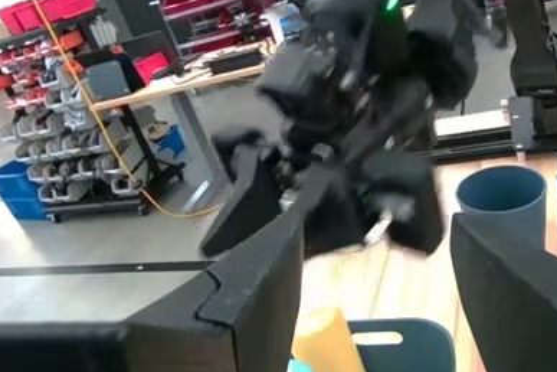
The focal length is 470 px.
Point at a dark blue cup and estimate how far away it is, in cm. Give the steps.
Pixel: (501, 192)
Opposite edges: (460, 185), (544, 211)
Apparent span = √((544 - 460)² + (211 - 185)²) = 88 px
Physical span ≈ 8.6 cm
Distance = focal length · physical span / apparent span = 470 · 8.6 / 88 = 45.9 cm
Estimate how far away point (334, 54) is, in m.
0.276
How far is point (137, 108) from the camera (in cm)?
297.9
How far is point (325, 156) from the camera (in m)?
0.275
